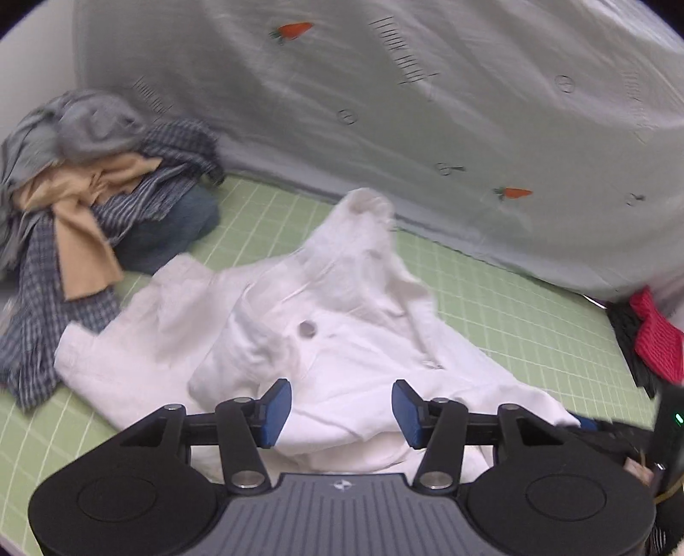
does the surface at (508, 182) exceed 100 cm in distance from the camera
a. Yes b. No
b
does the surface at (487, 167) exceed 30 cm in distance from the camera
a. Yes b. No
a
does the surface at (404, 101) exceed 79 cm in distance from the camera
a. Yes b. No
b
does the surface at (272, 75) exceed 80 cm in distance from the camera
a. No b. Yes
a
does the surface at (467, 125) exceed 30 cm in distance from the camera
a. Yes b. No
a
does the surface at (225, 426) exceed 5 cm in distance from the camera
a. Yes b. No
a
